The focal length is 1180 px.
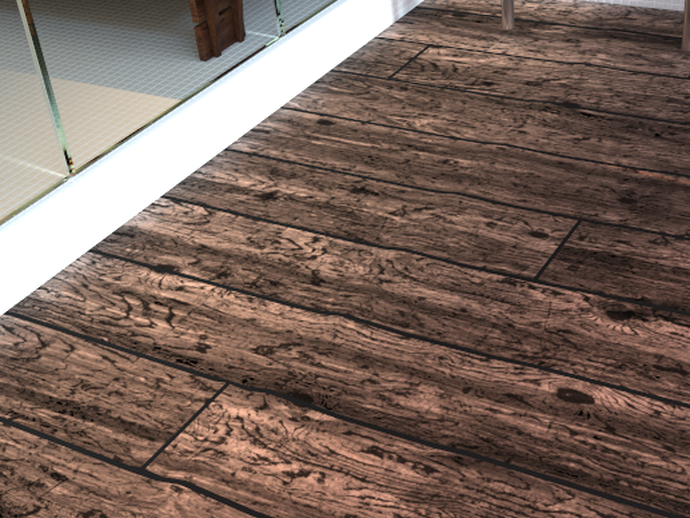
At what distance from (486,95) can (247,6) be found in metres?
0.54

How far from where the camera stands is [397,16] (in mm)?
2905

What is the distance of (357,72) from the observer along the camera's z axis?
2.66 m

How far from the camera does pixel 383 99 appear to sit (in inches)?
99.5

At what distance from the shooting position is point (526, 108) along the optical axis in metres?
2.43

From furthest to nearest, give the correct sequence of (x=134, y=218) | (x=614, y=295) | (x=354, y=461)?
1. (x=134, y=218)
2. (x=614, y=295)
3. (x=354, y=461)

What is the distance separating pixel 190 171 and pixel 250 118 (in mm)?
213

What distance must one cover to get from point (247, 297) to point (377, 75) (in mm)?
881

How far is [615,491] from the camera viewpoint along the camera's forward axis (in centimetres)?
150

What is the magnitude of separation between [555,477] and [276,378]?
441 mm

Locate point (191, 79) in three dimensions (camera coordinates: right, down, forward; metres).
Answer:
(-0.30, -0.35, 2.28)

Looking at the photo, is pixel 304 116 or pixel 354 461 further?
pixel 304 116

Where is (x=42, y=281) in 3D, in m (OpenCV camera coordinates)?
(-0.52, 0.04, 2.01)

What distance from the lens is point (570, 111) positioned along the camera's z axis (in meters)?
2.40

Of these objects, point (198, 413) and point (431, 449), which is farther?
point (198, 413)

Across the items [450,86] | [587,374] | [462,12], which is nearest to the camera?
[587,374]

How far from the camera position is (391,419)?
1650 millimetres

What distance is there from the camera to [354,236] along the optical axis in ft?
6.76

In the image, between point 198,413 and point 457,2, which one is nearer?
point 198,413

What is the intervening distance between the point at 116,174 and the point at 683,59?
4.17 feet

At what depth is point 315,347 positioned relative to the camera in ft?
5.91

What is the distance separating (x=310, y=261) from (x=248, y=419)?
16.0 inches

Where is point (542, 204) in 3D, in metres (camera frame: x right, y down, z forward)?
(0.35, -0.10, 2.10)
